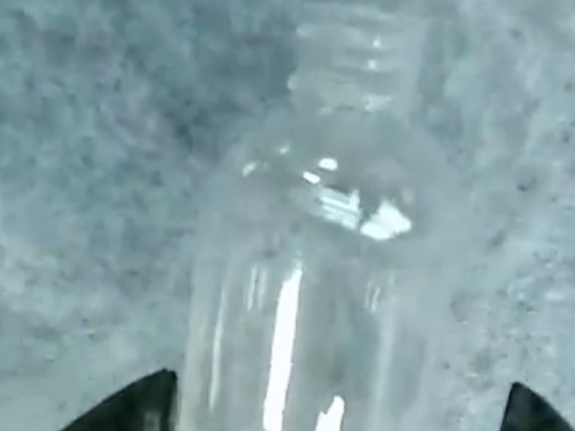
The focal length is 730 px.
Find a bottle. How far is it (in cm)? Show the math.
Location: (325, 255)
Edges: (191, 316), (428, 349)
Size in the image = √((428 - 191)² + (349 - 316)²) = 239 px
True size ≈ 4.9 cm
Distance = focal length · true size / size in the image = 730 · 4.9 / 239 = 15.0 cm
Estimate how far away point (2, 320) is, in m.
0.145
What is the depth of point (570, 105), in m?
0.130
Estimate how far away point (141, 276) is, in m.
0.142
